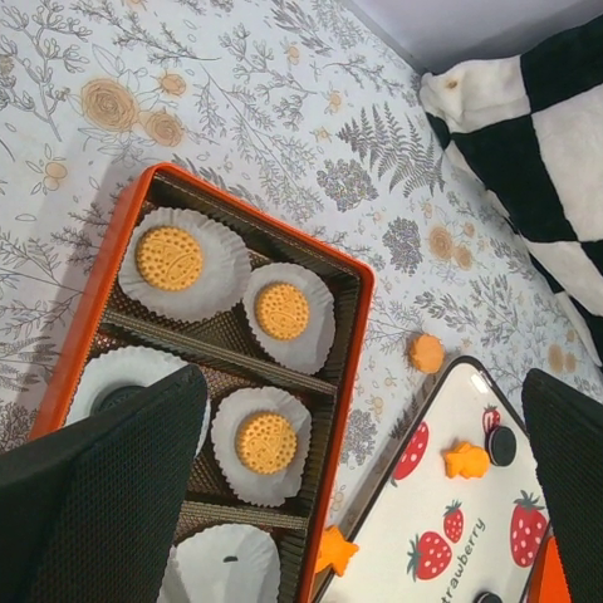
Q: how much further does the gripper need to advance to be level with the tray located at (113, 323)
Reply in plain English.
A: Looking down the gripper's axis, the fingertips are behind the tray located at (113, 323) by 12.5 centimetres.
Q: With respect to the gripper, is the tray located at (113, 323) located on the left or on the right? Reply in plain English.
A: Horizontally, the tray located at (113, 323) is offset from the gripper to the left.
